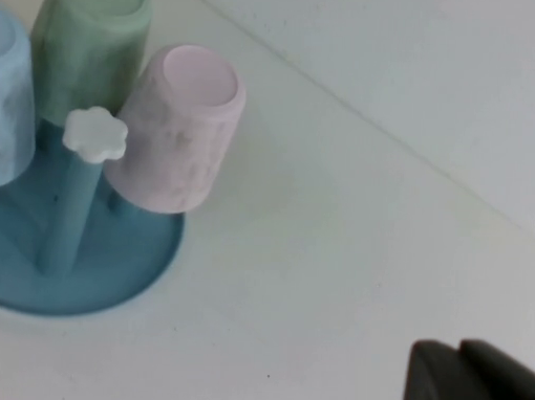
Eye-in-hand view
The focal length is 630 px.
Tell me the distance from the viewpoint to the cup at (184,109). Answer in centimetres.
33.7 cm
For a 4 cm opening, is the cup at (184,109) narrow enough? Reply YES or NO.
NO
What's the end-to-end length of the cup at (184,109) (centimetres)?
10.5 cm
